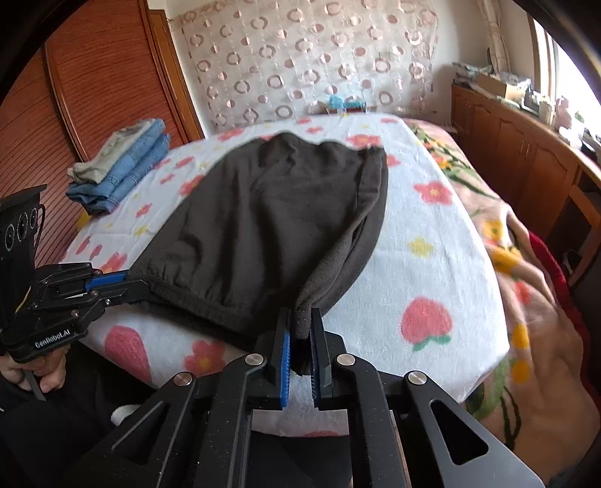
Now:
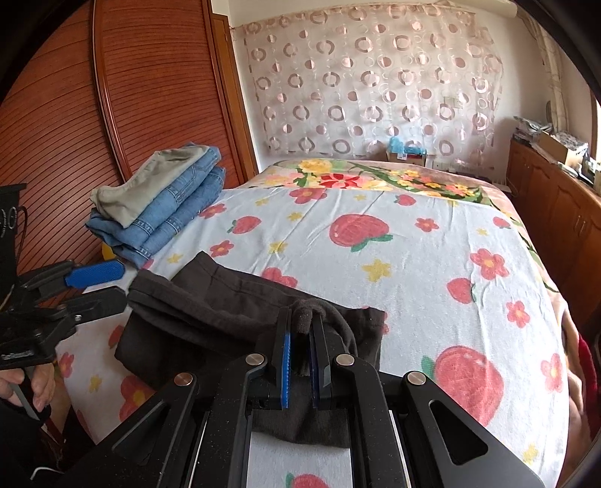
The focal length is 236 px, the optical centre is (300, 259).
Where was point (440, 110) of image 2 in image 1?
[375, 64]
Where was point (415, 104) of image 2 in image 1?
[350, 62]
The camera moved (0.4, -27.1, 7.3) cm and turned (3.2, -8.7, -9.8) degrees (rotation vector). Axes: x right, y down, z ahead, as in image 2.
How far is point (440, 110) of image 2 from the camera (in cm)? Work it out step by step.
Match in image 1: (375, 64)
Lens distortion: too large to triangulate
Depth by eye: about 125.0 cm
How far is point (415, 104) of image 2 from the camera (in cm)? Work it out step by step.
Match in image 1: (350, 62)
Lens distortion: too large to triangulate
Depth by eye: about 131.1 cm
